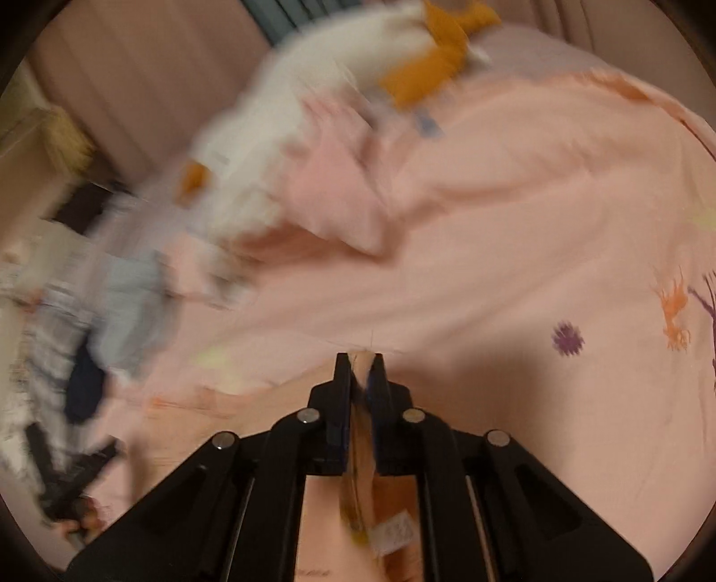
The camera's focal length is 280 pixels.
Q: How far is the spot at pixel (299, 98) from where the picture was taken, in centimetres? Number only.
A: 22.6
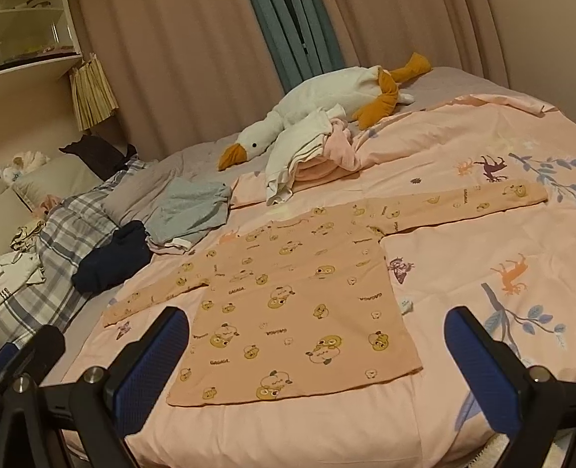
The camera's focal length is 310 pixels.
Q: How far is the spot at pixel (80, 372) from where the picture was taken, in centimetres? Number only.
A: 52.6
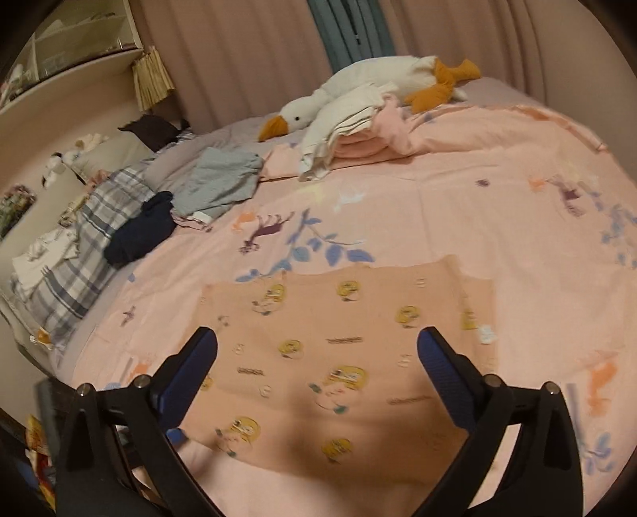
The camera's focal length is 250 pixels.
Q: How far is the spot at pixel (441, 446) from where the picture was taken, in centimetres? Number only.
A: 13.5
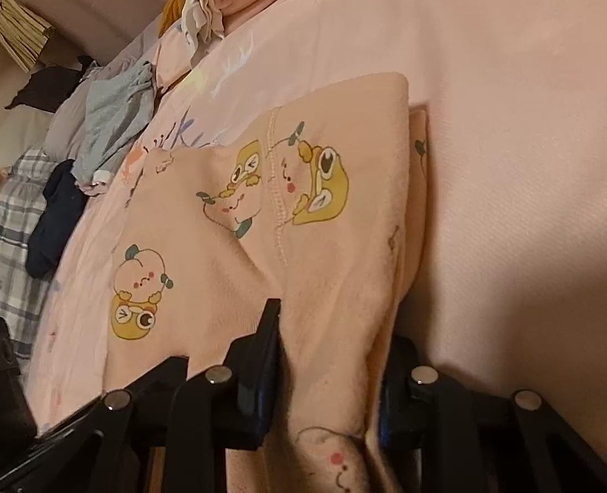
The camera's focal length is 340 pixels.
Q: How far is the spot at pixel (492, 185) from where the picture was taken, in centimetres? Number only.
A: 9.4
